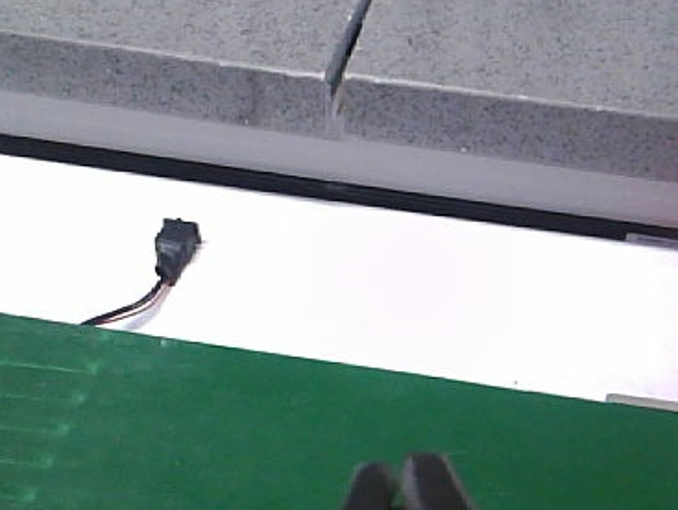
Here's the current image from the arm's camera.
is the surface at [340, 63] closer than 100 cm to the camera yes
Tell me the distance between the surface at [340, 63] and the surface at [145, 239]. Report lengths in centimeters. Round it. I get 15 cm.
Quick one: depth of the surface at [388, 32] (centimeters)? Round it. Estimated at 51 cm.
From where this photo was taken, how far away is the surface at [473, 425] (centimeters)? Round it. 35 cm.
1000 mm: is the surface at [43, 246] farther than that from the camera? no
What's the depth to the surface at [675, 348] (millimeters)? 472 mm or so.
